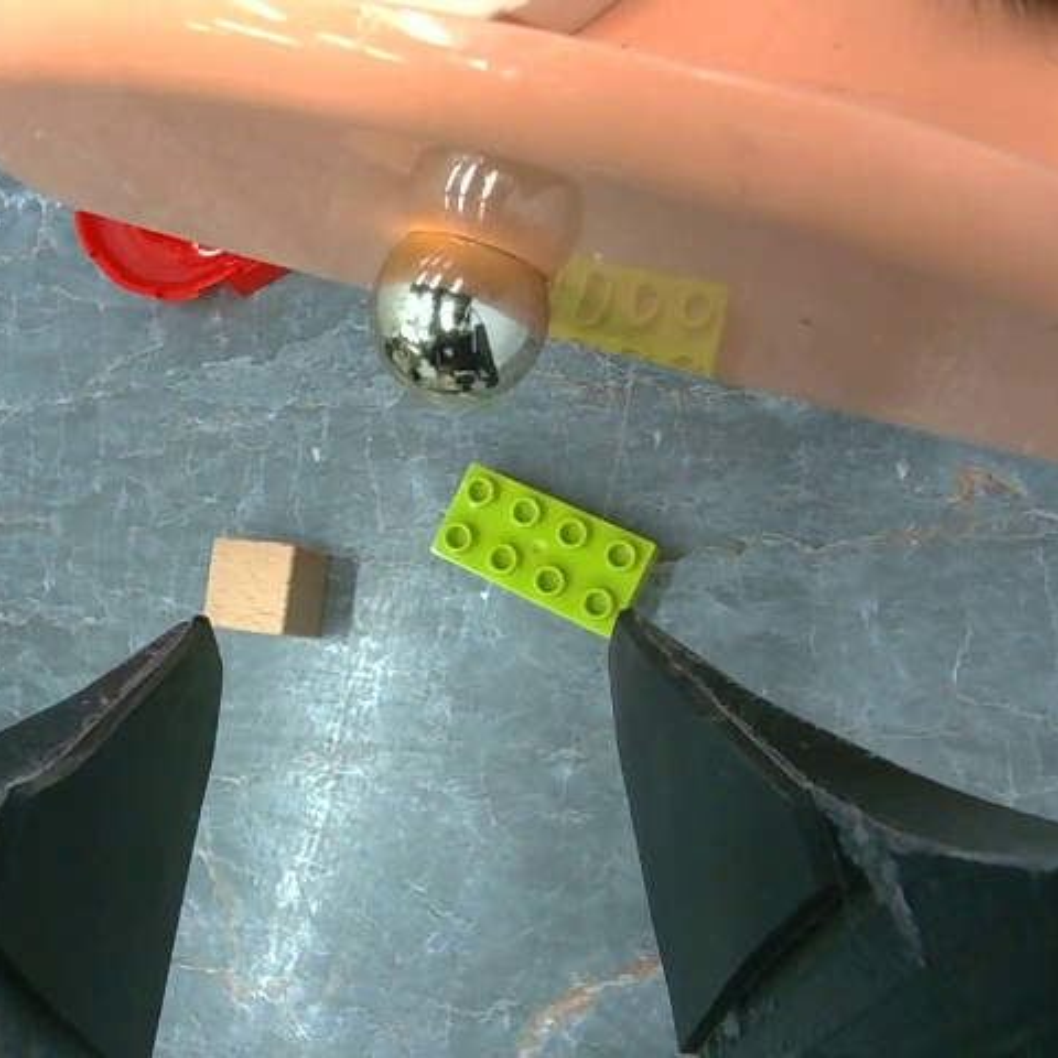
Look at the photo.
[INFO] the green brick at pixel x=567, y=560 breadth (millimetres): 32
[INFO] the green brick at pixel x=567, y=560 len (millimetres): 63
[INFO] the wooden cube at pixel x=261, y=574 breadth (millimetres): 37
